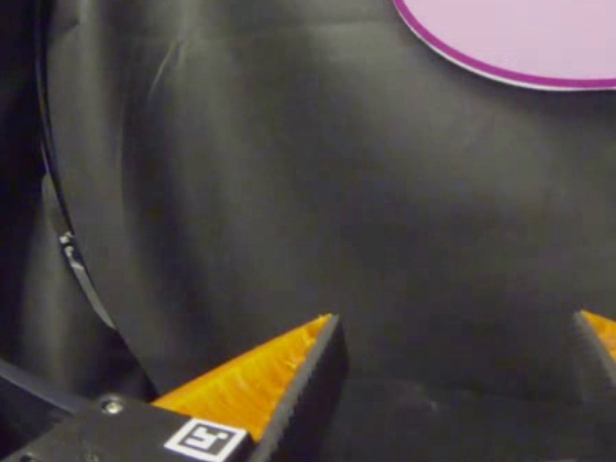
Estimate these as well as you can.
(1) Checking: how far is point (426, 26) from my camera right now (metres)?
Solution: Estimated at 0.222 metres.
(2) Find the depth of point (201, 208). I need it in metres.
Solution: It's about 0.311 metres away.
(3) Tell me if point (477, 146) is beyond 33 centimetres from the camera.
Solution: no
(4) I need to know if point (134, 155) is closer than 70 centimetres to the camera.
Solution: yes
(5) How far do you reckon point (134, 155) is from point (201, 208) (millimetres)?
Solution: I get 64 millimetres.
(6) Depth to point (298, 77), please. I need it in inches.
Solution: I'd estimate 10.3 inches.
